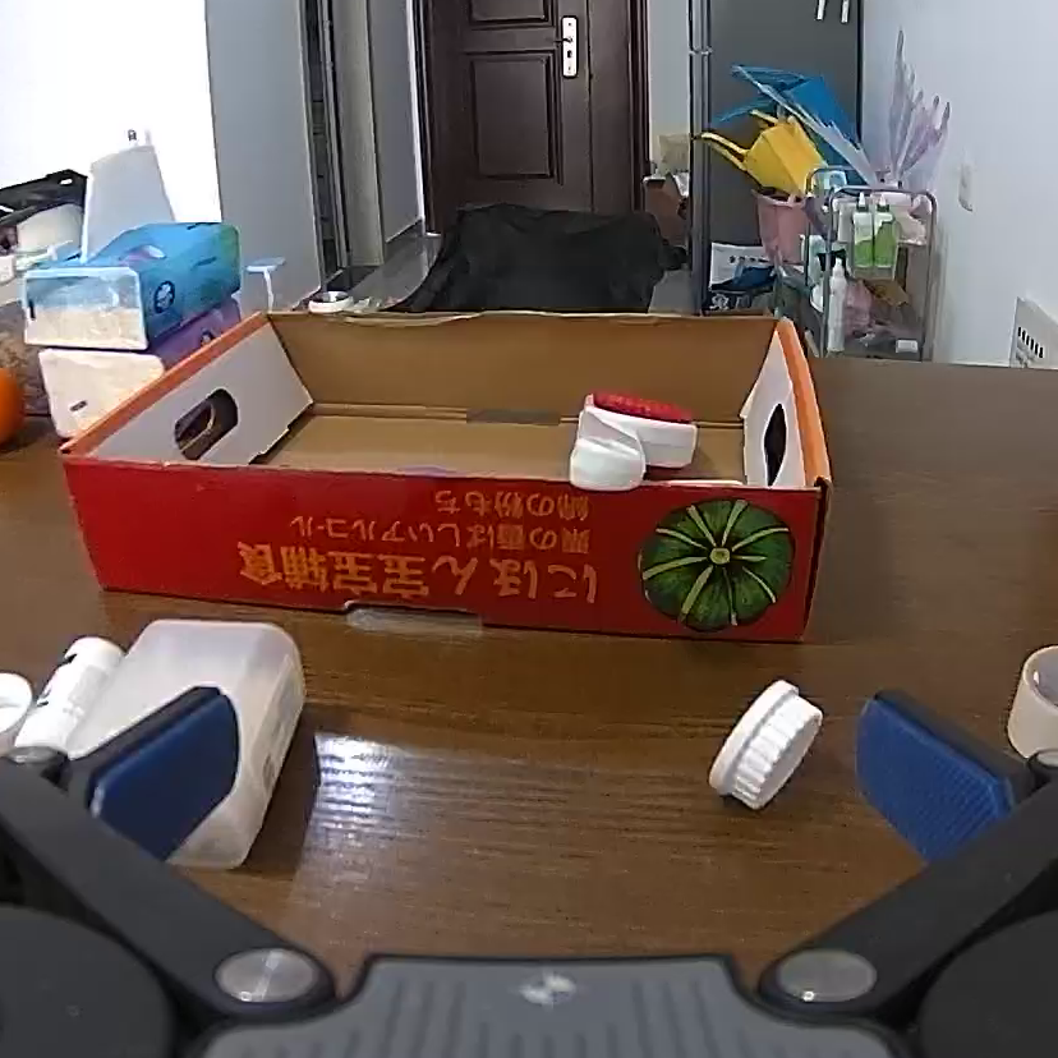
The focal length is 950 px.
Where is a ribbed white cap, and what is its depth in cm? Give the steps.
Location: (757, 758)
Endpoints: (733, 796), (800, 695)
Apparent size = √((800 − 733)² + (796 − 695)²) = 121 px
Physical size ≈ 3.7 cm
Depth = focal length × physical size ÷ apparent size = 950 × 3.7 ÷ 121 = 29.0 cm
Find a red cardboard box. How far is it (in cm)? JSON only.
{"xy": [373, 412], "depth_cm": 60.3}
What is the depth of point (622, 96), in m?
4.517
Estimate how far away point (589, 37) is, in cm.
441.4
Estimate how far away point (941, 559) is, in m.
0.425
